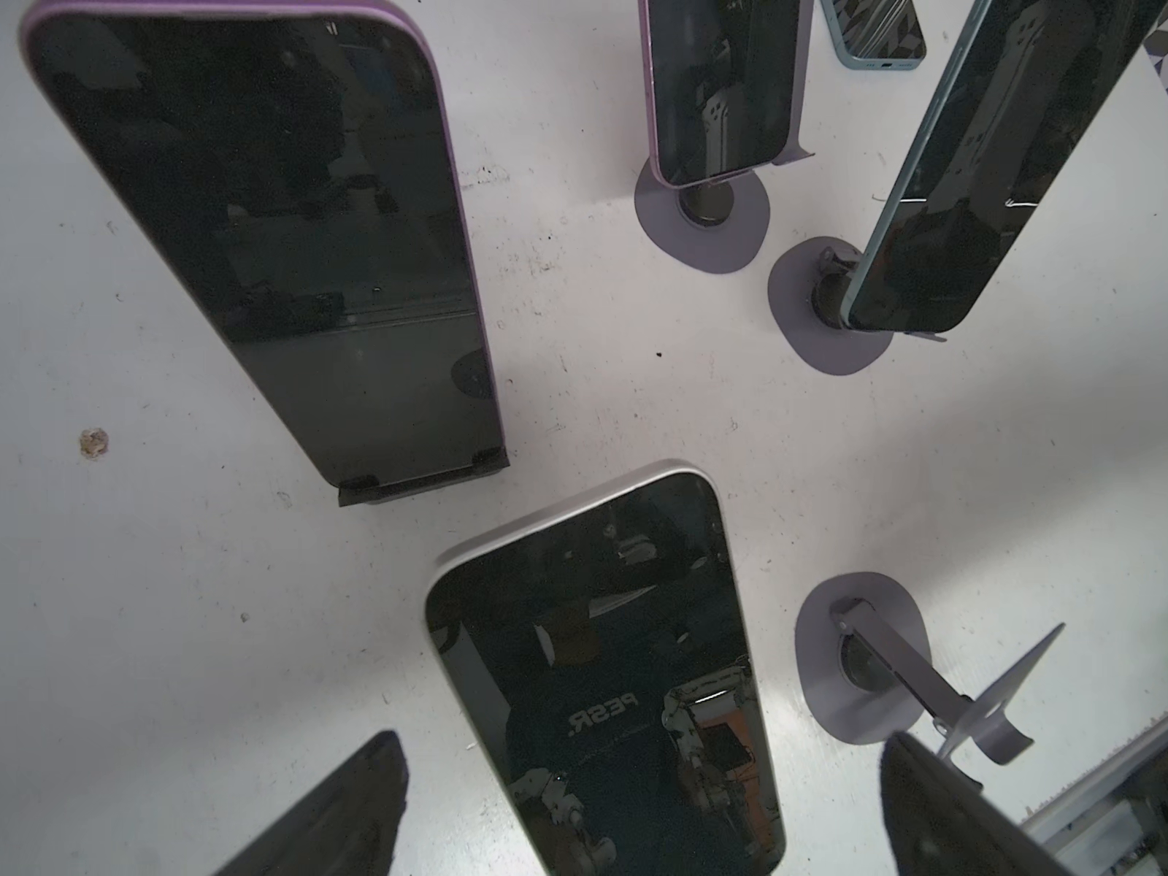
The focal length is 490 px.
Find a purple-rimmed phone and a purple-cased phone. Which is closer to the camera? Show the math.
Purple-rimmed phone: at (259, 120), depth: about 10.5 cm
Purple-cased phone: at (473, 378), depth: about 18.5 cm
Depths: 10.5 < 18.5
Closer: purple-rimmed phone
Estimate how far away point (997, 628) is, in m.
0.293
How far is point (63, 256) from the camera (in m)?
0.222
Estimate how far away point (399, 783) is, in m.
0.089
